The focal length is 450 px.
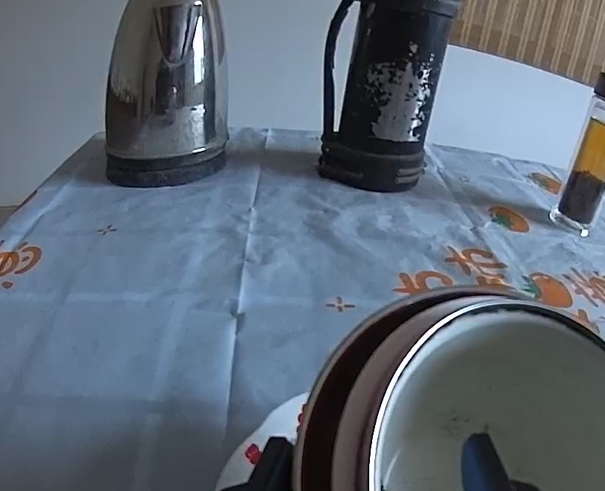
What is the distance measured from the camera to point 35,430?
8.70 inches

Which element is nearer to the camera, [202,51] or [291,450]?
[291,450]

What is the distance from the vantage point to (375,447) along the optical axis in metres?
0.087

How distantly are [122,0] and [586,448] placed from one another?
1933mm

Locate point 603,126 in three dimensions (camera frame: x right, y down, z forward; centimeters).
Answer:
(35.6, -16.6, 45.2)

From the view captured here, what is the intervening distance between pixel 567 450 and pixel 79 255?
15.65 inches

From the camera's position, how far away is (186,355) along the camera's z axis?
28.5 centimetres

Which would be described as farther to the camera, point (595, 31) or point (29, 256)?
point (595, 31)

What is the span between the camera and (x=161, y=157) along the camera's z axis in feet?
1.641

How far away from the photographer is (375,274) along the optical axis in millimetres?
379

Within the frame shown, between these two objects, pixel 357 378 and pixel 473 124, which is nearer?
pixel 357 378

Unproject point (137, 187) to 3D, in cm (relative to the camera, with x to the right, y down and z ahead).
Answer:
(-19.4, -7.3, 50.3)

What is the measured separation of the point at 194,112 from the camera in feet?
1.654

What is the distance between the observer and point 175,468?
0.212m

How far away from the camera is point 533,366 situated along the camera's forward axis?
133 mm

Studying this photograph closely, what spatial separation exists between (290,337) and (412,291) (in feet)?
0.380

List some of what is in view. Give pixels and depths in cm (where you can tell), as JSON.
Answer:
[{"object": "glass tea bottle", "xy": [597, 154]}, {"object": "worn black thermos", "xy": [395, 58], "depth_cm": 45.6}, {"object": "steel kettle", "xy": [166, 80], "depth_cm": 46.9}, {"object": "tablecloth", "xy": [137, 308], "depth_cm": 32.1}]

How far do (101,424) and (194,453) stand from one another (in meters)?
0.062
